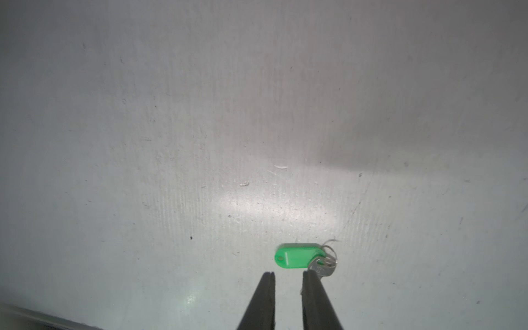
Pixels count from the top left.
> Jaw opening for the green key tag?
around 0.8 inches
> Length of the green key tag?
around 1.8 inches
